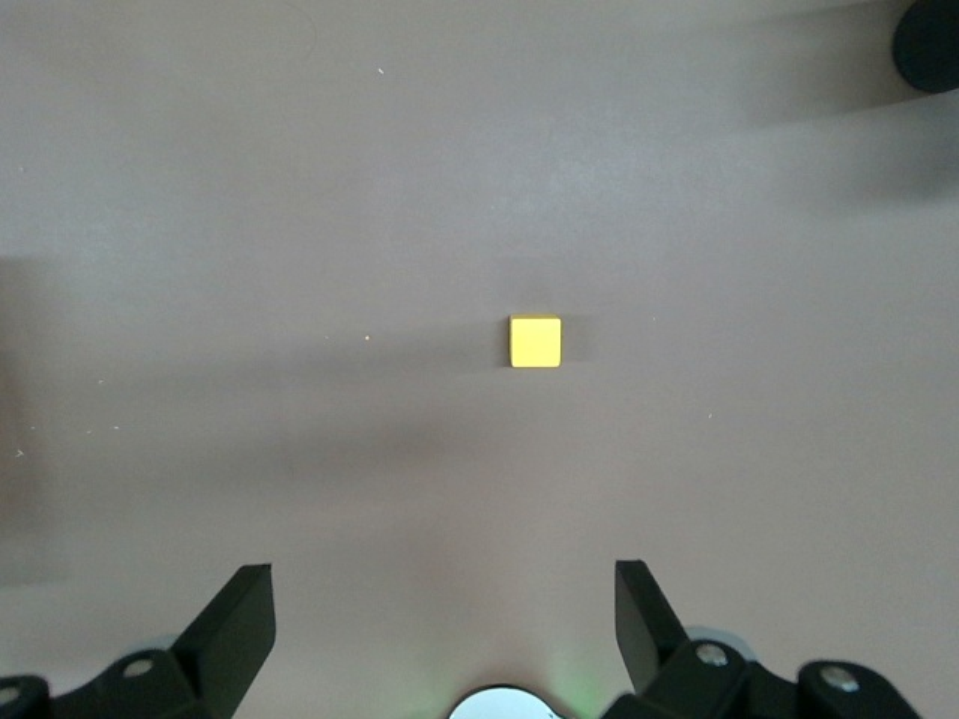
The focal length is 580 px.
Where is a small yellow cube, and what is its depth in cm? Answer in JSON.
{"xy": [534, 333], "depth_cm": 58.9}
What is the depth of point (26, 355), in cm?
65.0
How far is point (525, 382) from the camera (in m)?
0.65
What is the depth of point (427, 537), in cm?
68.7
